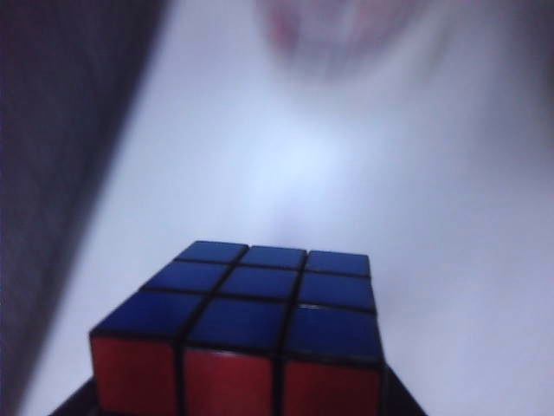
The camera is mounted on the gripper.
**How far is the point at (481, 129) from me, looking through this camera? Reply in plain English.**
About 181 mm.

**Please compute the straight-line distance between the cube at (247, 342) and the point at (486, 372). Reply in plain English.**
Somewhere around 145 mm.

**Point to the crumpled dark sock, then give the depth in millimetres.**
I can't answer that: there isn't a crumpled dark sock in the photo.

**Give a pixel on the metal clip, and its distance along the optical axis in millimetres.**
I can't answer that: there isn't a metal clip in the photo.

